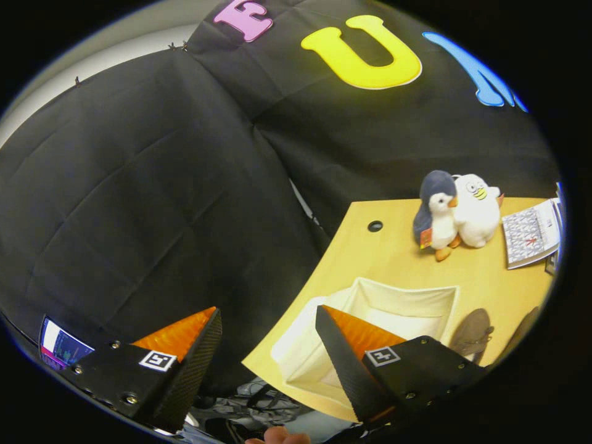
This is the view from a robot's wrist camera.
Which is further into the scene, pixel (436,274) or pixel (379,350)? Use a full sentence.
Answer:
Comparing pixel (436,274) with pixel (379,350), the object at greater depth is pixel (436,274).
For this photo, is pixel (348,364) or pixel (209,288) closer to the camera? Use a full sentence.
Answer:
Comparing pixel (348,364) with pixel (209,288), the nearer to the camera is pixel (348,364).
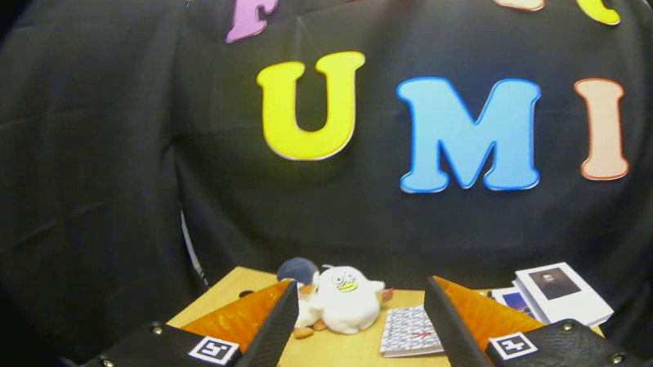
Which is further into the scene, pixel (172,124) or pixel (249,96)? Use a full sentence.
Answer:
Comparing pixel (172,124) with pixel (249,96), the object at greater depth is pixel (172,124).
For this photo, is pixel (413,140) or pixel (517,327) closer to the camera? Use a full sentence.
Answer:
Comparing pixel (413,140) with pixel (517,327), the nearer to the camera is pixel (517,327).
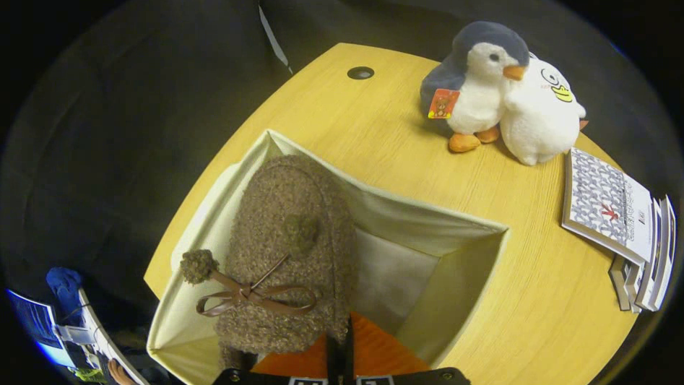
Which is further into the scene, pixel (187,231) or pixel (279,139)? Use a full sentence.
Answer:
Comparing pixel (187,231) with pixel (279,139), the object at greater depth is pixel (187,231).
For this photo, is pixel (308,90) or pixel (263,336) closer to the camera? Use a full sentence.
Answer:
Comparing pixel (308,90) with pixel (263,336), the nearer to the camera is pixel (263,336).
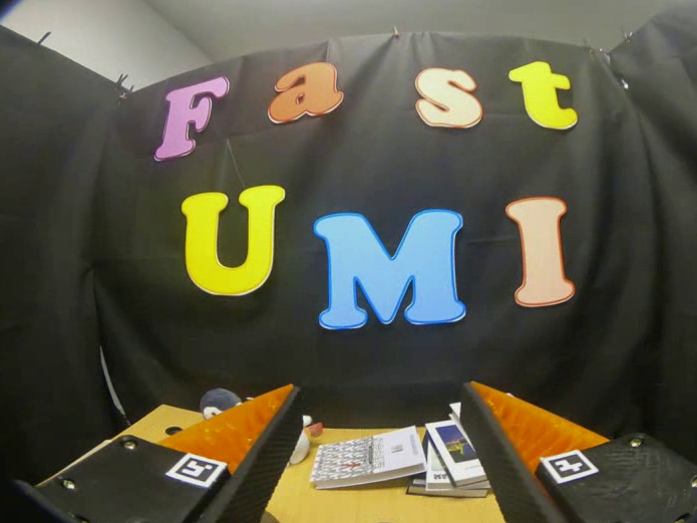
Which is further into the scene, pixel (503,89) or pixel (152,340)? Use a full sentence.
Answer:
Comparing pixel (503,89) with pixel (152,340), the object at greater depth is pixel (152,340).
